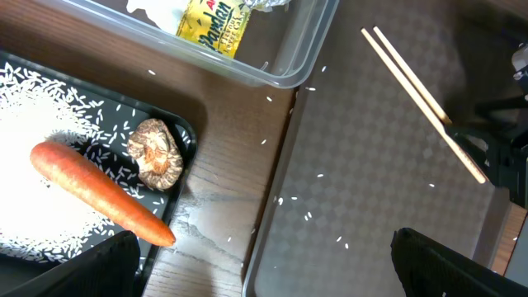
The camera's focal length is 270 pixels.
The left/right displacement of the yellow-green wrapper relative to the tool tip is 4.6 cm to the left.
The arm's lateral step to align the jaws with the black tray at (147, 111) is 11.0 cm to the left.
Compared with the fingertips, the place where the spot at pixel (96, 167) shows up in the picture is higher.
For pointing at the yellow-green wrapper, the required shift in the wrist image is up.
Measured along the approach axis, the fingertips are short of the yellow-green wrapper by 19.0 cm.
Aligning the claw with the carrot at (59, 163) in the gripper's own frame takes 16.0 cm to the left and 2.9 cm down.
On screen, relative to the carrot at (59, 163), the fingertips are lower.
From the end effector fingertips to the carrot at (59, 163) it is 19.6 cm.
